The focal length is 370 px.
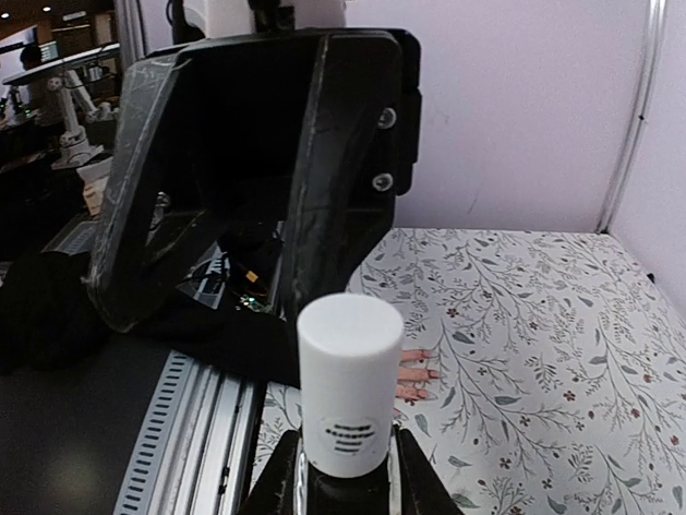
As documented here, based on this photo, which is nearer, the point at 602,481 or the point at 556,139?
the point at 602,481

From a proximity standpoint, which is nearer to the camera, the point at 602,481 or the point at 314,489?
the point at 314,489

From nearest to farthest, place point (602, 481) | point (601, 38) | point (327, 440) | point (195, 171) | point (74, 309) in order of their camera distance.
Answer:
point (327, 440)
point (195, 171)
point (602, 481)
point (74, 309)
point (601, 38)

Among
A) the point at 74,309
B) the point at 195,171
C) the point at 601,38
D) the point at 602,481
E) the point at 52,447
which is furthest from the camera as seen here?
the point at 601,38

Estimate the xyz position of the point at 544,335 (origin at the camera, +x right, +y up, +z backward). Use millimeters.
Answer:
(291, -113, -475)

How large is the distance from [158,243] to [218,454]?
33.8 cm

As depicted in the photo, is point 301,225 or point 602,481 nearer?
point 301,225

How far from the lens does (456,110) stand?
24.78 inches

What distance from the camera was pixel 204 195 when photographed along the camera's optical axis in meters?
0.114

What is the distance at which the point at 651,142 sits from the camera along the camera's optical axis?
1.855ft

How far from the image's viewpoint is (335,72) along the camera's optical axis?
0.080 metres

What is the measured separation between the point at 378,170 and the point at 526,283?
1.813ft

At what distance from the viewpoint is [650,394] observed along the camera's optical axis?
0.369 meters

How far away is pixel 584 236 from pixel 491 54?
429 millimetres

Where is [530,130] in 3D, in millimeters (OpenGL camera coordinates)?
(371, 251, -643)

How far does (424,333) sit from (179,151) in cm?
44.3

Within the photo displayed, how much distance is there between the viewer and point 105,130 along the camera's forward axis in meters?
1.017

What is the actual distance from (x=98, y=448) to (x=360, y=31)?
1.530ft

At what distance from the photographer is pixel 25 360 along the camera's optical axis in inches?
15.80

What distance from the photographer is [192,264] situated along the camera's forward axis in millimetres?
103

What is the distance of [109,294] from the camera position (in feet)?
0.201

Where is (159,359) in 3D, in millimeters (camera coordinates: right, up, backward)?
(-243, -136, -441)

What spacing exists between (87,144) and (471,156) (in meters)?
1.217
